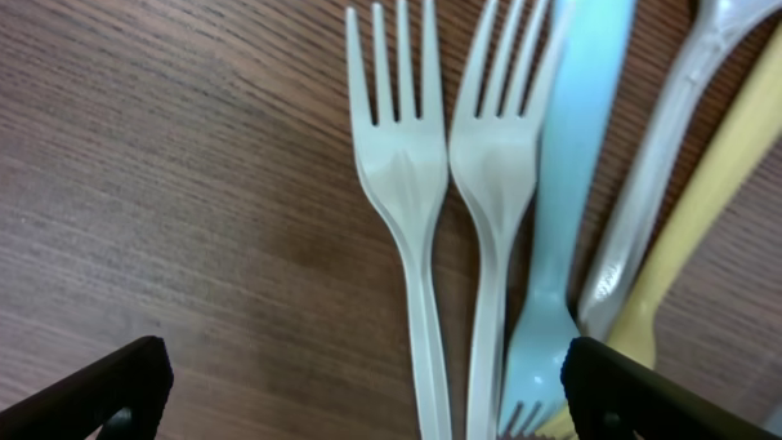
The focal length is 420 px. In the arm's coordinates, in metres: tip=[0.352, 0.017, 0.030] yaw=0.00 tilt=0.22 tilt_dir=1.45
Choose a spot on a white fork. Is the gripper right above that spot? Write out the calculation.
White fork: at (400, 145)
Where the gripper would land: (364, 281)
Error right in the image ≈ 0.010 m
Error up in the image ≈ 0.044 m
Image right, in the arm's axes = (cos(yaw), sin(yaw)) = (cos(0.00), sin(0.00)) = (1.000, 0.000)
Image up, in the arm's axes = (-sin(yaw), cos(yaw)) = (0.000, 1.000)
Move = error right × image right + error up × image up = 0.010 × (1.000, 0.000) + 0.044 × (0.000, 1.000) = (0.010, 0.044) m
Target = tip + move = (0.352, 0.017) + (0.010, 0.044) = (0.362, 0.061) m
Length of the move = √(0.010² + 0.044²) = 0.045 m
Lined up (within 0.02 m)? 0.045 ≥ 0.02, so no
